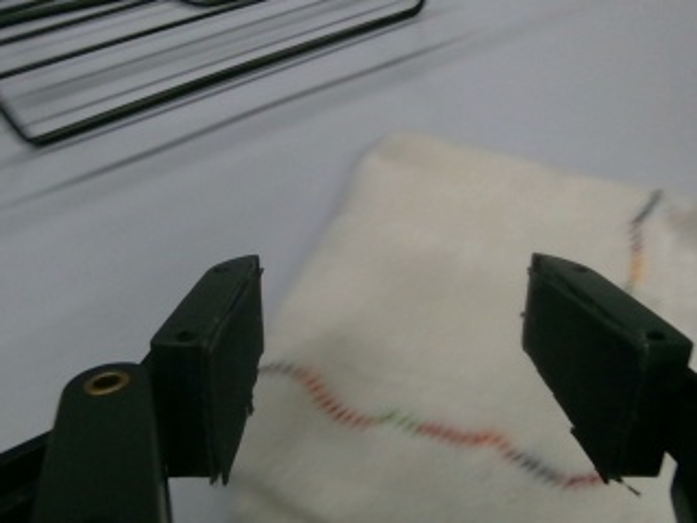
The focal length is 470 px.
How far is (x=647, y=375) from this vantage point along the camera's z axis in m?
0.07

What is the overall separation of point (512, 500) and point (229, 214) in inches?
5.21

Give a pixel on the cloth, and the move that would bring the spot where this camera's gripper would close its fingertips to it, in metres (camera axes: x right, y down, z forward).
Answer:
(449, 360), offset (0.024, 0.024, 0.039)

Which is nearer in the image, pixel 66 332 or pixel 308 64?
pixel 66 332

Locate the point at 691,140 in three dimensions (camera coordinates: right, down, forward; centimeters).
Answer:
(15.8, -5.6, 21.7)

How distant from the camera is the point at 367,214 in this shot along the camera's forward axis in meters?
0.18

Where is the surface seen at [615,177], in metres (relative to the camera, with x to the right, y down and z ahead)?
(0.114, -0.036, 0.203)

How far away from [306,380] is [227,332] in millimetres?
78

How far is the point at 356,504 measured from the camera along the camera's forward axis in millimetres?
128

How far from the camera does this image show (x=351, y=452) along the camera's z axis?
0.14 metres

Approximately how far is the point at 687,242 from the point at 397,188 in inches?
4.62

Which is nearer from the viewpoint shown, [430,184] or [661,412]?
[661,412]

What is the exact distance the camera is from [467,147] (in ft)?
0.67

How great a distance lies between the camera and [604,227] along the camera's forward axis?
189 mm

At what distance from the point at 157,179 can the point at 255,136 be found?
44mm

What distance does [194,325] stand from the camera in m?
0.07

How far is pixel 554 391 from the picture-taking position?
91 mm

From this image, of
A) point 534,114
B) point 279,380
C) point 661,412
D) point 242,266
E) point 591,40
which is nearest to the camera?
point 661,412
